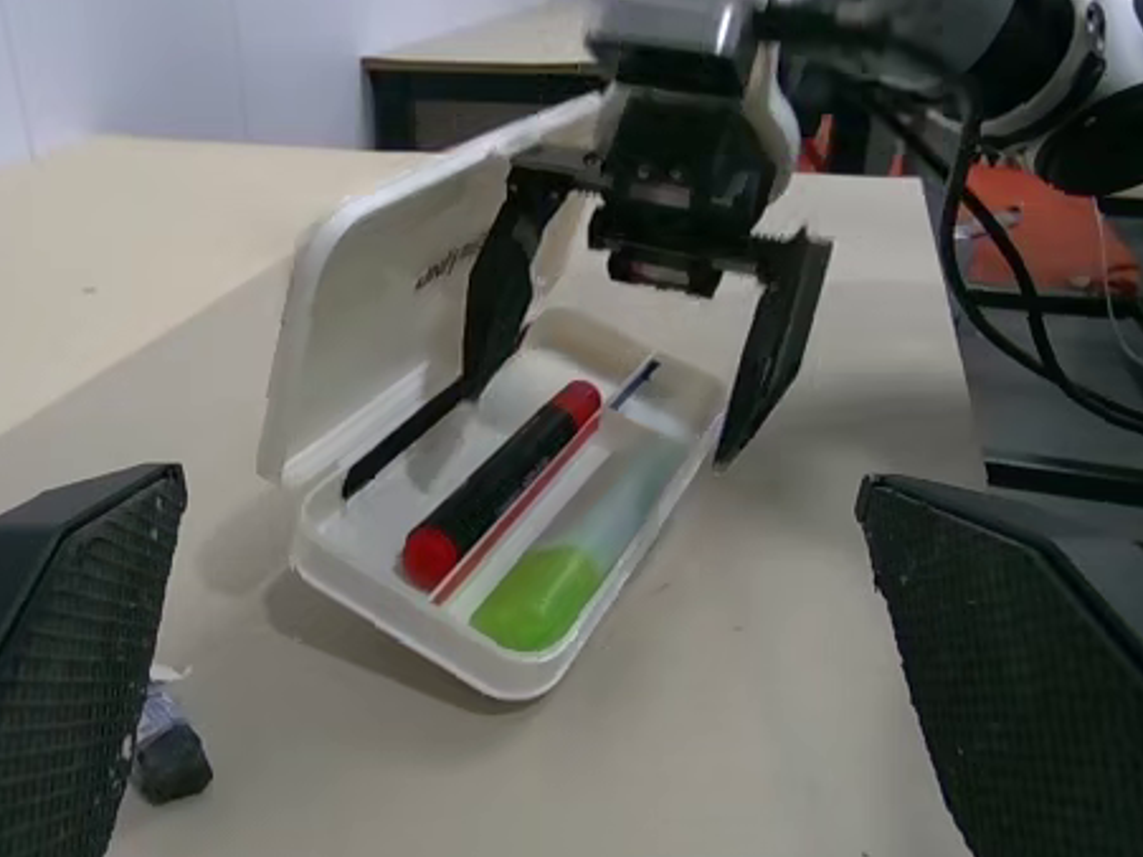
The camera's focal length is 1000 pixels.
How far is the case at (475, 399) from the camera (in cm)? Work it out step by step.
Physical size ~ 13.2 cm
Edges: (383, 188), (583, 646)
Size in pixels = sqrt((583 - 383)**2 + (646 - 188)**2) = 500 px
Distance = focal length * physical size / size in pixels = 1000 * 13.2 / 500 = 26.4 cm
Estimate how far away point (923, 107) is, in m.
0.356
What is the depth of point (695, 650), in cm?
27.4
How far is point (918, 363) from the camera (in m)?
0.454
